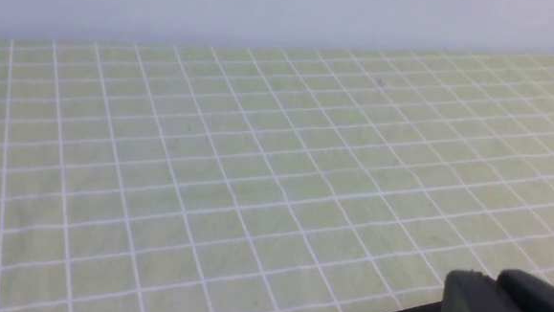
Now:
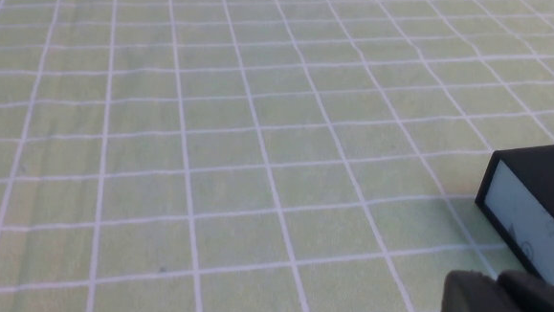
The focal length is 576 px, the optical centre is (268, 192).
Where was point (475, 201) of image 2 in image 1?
out of view
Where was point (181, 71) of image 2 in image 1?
[69, 226]
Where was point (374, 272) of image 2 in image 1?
out of view
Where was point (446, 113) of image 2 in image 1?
[302, 262]
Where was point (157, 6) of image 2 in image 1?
[47, 145]
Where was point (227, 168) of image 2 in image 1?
out of view
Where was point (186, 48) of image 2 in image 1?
[74, 197]
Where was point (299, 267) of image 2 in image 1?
out of view
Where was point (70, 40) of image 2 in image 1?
out of view
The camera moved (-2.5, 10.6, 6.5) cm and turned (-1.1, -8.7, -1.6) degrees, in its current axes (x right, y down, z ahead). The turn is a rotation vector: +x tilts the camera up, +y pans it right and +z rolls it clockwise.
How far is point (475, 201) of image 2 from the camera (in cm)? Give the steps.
Match in image 1: out of view, so can't triangulate
Depth ≈ 33.0 cm
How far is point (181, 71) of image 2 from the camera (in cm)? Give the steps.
Match in image 1: (69, 226)
Lens distortion: small
Without the rotation = (69, 226) rotated by (1.1, 8.7, 1.6) degrees = (162, 210)
Disparity in y = 210 − 71 = 139 px
Pixels from centre = 210 − 192 = 18 px
Depth = (focal length × move down − pixels from centre × move ahead) ÷ disparity = (576 × 10.6 − 18 × 6.5) ÷ 139 = (6105.6 − 117) ÷ 139 = 5988.6 ÷ 139 = 43.1 cm
